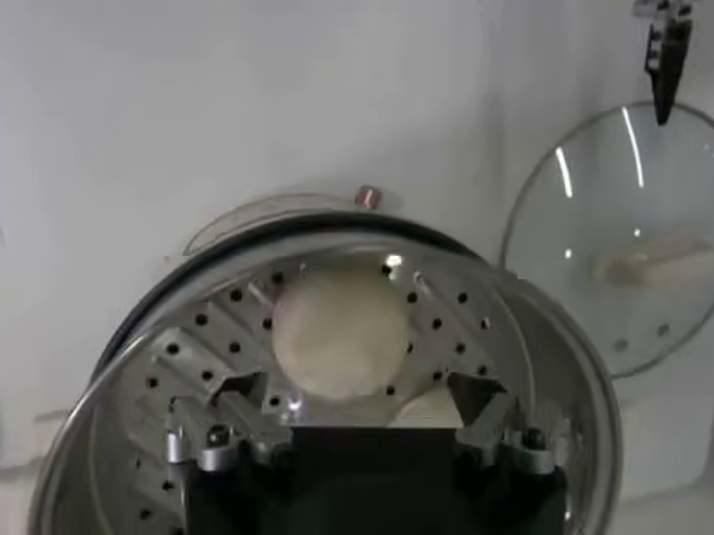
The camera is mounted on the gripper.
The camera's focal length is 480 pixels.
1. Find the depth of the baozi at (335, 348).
~9.5 inches.
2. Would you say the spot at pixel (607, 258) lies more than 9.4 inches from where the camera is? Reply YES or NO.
YES.
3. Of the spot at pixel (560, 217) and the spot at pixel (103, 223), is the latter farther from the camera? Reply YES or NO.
NO.
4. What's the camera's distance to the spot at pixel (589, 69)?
~17.1 inches.
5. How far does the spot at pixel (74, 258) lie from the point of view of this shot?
~14.3 inches.
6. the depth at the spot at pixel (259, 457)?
~5.7 inches.
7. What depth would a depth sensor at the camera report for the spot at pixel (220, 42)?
~13.9 inches.
